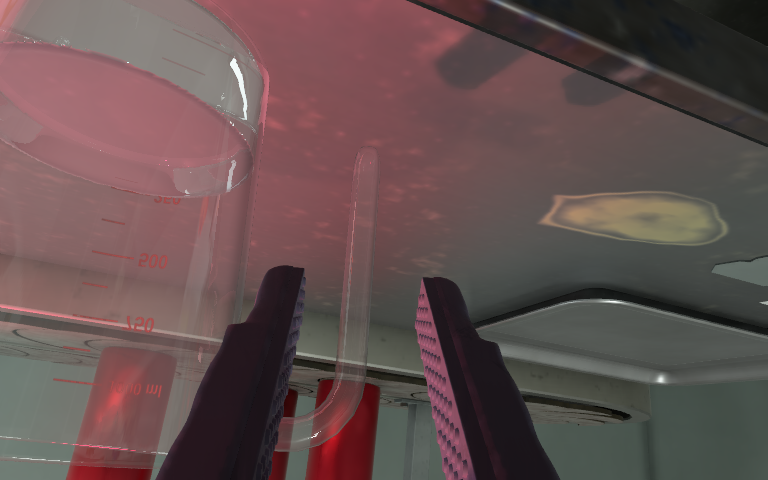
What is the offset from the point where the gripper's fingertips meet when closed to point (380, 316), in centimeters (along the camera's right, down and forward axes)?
(0.3, 6.5, 42.7)

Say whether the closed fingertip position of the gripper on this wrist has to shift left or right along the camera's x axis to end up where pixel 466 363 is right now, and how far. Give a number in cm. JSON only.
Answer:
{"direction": "right", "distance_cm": 2.5}

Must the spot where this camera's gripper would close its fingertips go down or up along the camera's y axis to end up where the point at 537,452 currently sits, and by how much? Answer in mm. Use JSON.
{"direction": "down", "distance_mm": 19}

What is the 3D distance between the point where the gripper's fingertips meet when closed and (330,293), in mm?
363

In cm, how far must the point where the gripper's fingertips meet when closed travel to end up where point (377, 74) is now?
9.4

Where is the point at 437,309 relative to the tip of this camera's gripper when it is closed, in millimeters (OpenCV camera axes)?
(21, 1, -22)

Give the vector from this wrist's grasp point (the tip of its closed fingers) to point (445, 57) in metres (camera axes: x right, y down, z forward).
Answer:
(0.029, -0.084, 0.034)

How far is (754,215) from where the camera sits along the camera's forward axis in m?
0.293

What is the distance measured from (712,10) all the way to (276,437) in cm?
131.7

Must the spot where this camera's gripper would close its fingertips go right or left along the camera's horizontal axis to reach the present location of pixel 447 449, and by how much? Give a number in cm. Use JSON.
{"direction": "right", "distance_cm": 1.9}

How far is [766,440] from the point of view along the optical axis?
129.0 centimetres

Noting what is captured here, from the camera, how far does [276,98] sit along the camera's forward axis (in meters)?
0.236

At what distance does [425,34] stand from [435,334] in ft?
0.361

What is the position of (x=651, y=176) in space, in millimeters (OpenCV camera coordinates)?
(129, -31, 266)

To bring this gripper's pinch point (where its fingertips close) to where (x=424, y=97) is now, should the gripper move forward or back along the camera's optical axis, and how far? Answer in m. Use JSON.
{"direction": "forward", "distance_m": 0.058}

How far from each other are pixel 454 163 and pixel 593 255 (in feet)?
0.494

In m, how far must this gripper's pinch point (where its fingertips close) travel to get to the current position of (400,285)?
0.312

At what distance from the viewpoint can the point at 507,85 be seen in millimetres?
213

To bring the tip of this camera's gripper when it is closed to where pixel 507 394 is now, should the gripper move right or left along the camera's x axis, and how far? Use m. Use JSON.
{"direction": "right", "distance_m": 0.031}

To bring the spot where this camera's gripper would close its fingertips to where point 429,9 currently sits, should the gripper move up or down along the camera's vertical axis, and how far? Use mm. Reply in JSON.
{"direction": "up", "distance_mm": 93}
